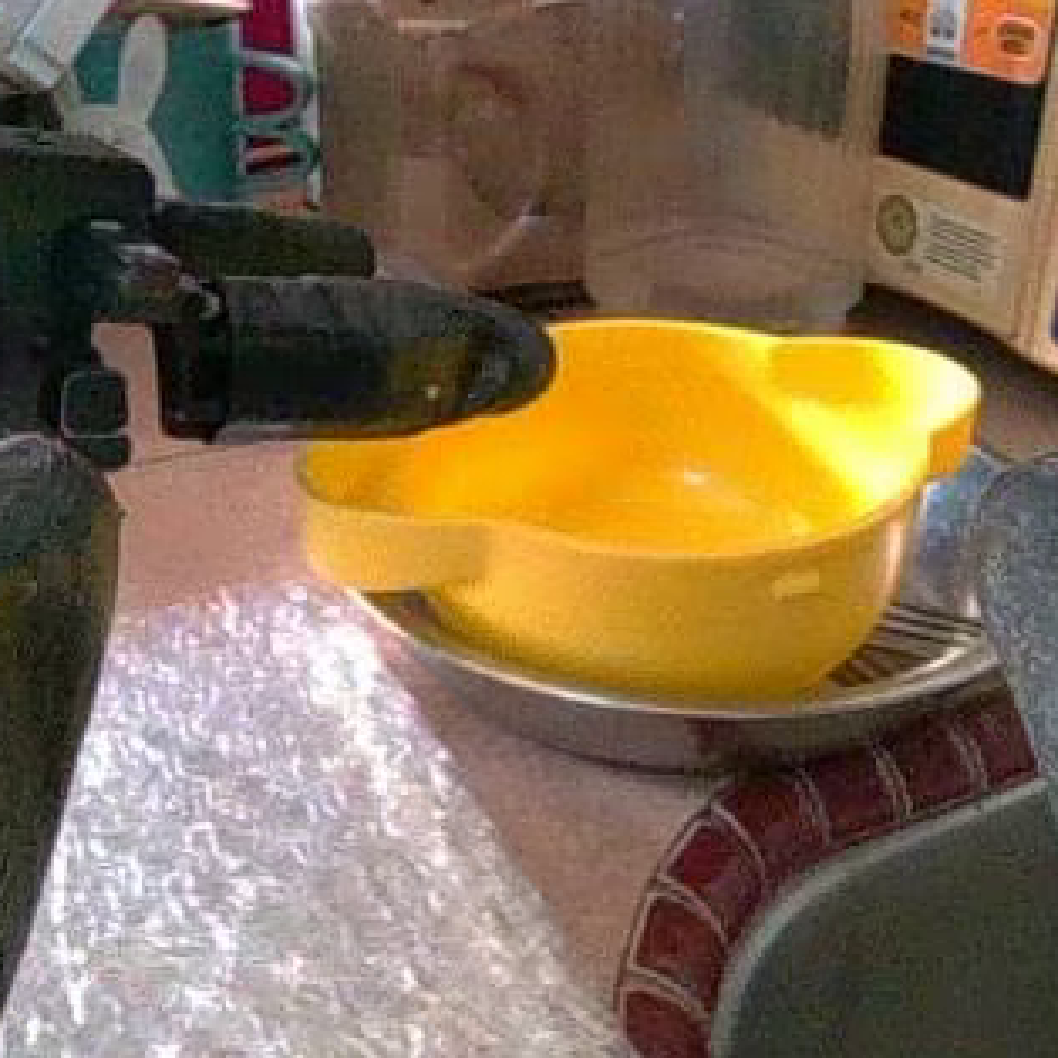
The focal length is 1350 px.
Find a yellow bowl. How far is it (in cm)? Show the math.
Position in the image: (732, 577)
Opposite edges: (300, 477), (907, 531)
Size in the image = √((907 - 300)² + (531 - 477)²) = 609 px
Physical size ≈ 11.5 cm
Distance from the camera = focal length × physical size / size in the image = 1350 × 11.5 / 609 = 25.5 cm
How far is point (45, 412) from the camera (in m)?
0.236
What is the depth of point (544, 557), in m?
0.238
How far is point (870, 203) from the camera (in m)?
0.439
